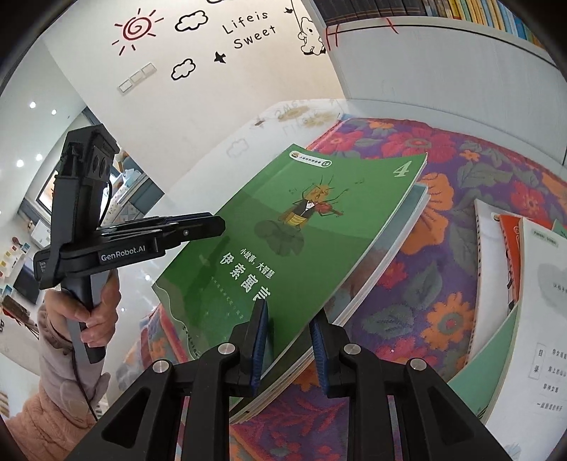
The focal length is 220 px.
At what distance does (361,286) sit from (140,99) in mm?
1484

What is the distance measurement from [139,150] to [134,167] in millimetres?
270

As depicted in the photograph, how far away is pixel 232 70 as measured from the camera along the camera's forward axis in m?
1.075

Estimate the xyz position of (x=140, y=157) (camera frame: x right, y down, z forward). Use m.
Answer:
(-0.900, -0.583, 1.050)

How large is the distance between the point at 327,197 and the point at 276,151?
24.1 cm

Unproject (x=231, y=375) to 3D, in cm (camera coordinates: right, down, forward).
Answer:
(-2.0, 4.5, 6.8)

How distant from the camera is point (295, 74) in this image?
4.375ft

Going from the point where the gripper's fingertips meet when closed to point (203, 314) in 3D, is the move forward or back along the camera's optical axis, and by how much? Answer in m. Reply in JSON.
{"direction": "forward", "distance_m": 0.034}

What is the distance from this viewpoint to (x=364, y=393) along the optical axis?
0.172ft

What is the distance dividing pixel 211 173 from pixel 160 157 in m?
1.033

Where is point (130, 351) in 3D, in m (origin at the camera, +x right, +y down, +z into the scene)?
(-0.223, 0.145, 0.231)

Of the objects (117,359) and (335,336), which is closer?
(335,336)

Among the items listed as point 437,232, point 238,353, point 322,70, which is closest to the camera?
point 238,353

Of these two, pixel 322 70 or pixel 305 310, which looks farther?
pixel 322 70

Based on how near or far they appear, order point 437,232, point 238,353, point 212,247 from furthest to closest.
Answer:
point 212,247
point 437,232
point 238,353

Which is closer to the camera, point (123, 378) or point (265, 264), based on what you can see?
point (265, 264)

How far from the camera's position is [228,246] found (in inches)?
7.36

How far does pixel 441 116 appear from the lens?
0.250 metres

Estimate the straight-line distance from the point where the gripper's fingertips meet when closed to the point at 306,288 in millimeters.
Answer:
19

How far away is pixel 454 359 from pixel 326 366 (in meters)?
0.105

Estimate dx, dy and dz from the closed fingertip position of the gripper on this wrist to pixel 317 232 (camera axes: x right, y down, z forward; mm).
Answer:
(21, -49, 22)

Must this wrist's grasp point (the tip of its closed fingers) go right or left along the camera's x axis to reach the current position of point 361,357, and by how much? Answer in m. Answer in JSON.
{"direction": "right", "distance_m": 0.027}

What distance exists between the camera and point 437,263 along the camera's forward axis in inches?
5.49

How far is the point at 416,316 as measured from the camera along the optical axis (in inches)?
5.02

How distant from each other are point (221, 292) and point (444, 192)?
0.737ft

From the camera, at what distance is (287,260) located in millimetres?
150

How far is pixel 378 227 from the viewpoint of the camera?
12.6 centimetres
